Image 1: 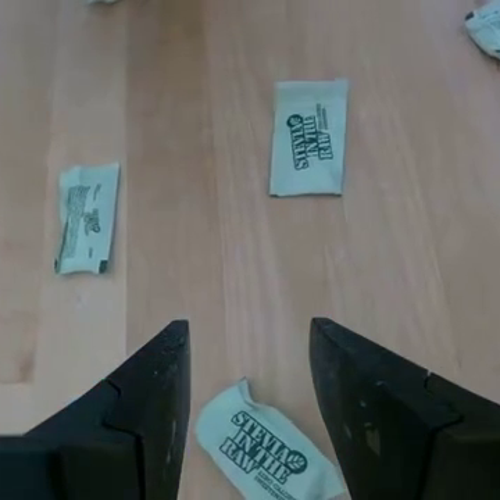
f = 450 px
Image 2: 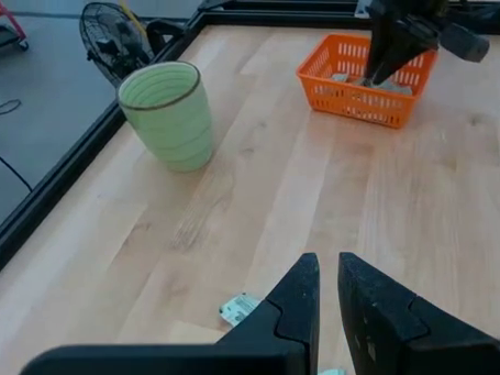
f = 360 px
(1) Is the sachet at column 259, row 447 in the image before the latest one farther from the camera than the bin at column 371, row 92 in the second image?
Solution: no
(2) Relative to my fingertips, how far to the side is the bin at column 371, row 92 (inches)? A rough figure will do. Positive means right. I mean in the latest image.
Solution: +3
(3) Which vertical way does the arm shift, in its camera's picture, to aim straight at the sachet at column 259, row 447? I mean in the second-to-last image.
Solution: down
